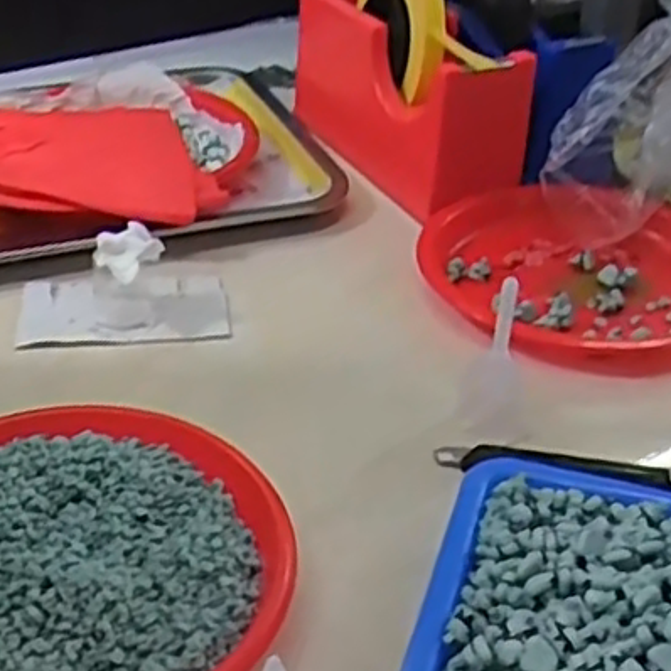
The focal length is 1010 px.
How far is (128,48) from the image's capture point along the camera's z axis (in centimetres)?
102.3

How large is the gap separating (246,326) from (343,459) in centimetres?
11.6

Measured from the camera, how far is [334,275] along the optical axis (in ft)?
1.946

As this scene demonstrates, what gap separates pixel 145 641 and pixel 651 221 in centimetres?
42.5

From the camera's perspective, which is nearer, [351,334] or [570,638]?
[570,638]

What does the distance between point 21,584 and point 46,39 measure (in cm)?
80.4

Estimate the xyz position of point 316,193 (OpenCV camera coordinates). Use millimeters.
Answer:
(-13, -94, 674)

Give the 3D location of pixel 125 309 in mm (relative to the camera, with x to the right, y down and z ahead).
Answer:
(-119, -15, 566)

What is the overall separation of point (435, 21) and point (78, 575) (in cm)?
44.2

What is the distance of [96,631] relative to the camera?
358mm

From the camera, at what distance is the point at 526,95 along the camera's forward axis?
63.5 cm

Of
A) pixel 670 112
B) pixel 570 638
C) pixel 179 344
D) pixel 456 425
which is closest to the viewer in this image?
pixel 570 638

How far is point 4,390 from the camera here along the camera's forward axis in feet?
1.646

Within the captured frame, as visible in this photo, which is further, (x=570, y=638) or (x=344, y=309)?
(x=344, y=309)

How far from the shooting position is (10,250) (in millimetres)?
598

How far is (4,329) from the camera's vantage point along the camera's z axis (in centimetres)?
54.4

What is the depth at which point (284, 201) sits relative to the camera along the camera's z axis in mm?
672

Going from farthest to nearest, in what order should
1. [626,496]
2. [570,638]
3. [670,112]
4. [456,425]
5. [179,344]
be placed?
[670,112] > [179,344] > [456,425] > [626,496] > [570,638]

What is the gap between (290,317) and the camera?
1.837 ft

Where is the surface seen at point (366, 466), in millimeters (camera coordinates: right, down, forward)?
(15, 61, 474)

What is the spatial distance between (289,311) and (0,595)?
247 millimetres

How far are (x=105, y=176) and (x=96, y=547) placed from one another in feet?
0.938

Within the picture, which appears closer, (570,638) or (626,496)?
(570,638)
